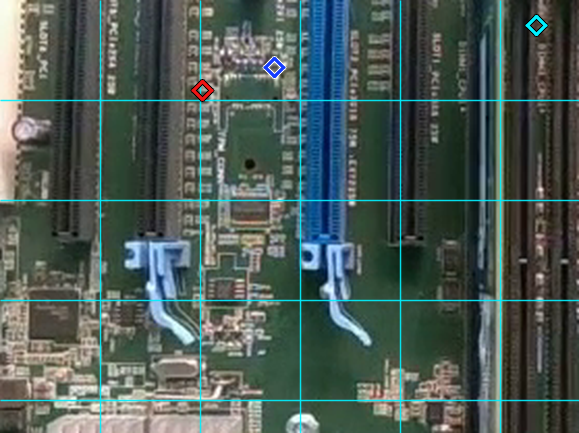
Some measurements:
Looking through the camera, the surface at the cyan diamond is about 20 centimeters away.
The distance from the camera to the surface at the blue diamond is 21 centimeters.
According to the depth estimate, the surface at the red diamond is 21 centimeters from the camera.
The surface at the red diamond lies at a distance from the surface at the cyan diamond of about 9 centimeters.
